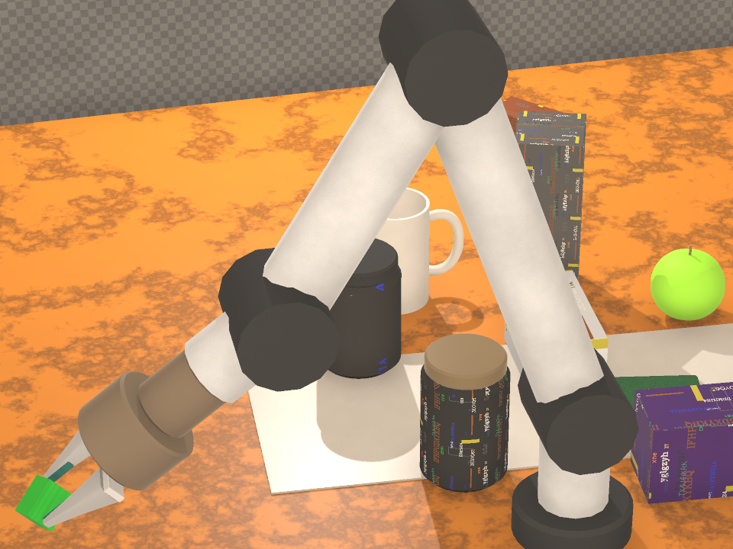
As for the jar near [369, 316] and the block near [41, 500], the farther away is the jar.
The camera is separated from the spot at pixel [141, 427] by 178 cm.
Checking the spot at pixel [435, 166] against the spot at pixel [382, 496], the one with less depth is the spot at pixel [382, 496].
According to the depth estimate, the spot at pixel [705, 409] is 201 cm from the camera.
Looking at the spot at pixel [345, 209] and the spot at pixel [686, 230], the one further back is the spot at pixel [686, 230].
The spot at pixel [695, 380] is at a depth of 213 cm.
